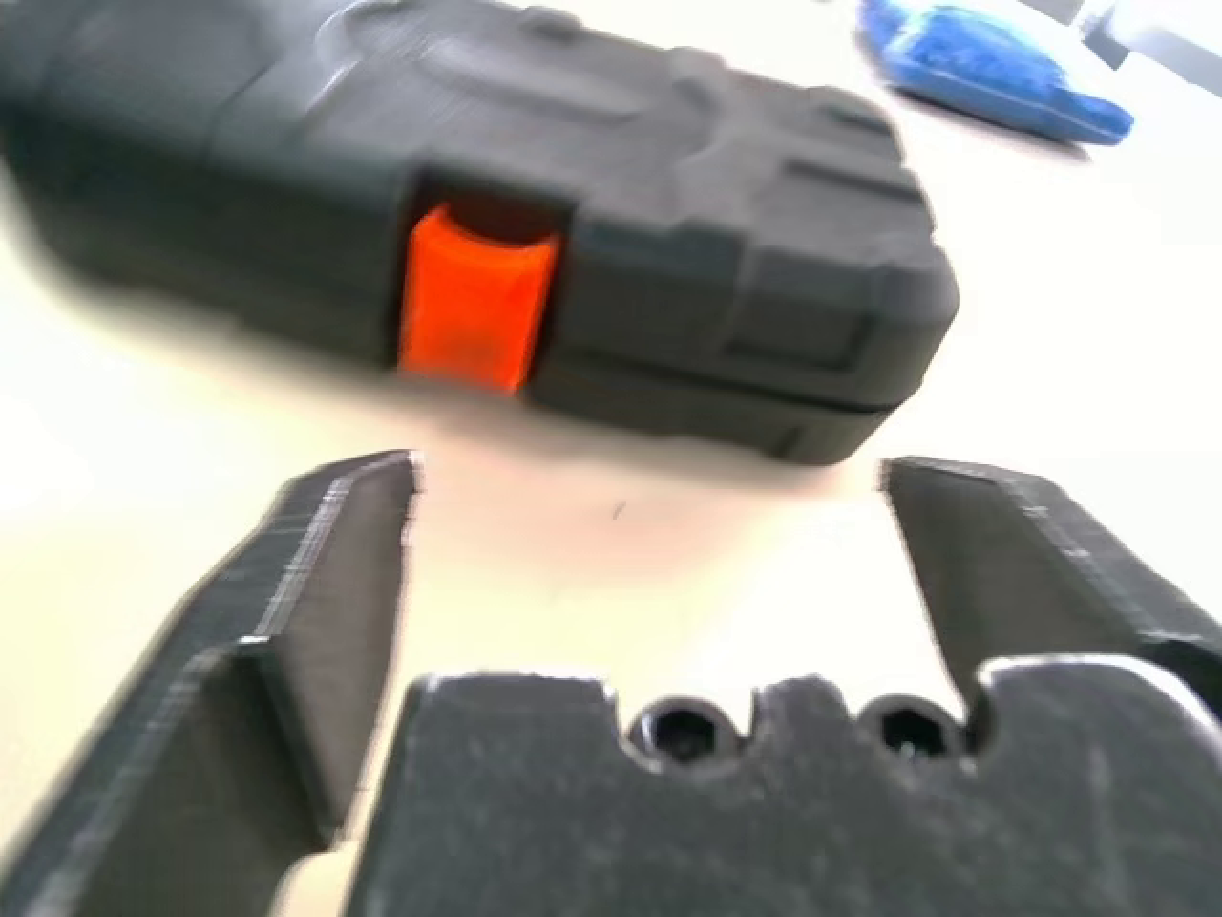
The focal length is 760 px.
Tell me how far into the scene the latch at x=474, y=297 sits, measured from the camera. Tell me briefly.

The estimated depth of the latch at x=474, y=297 from the camera is 16cm.

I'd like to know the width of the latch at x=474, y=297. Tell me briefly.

In reality, the latch at x=474, y=297 is 3cm wide.

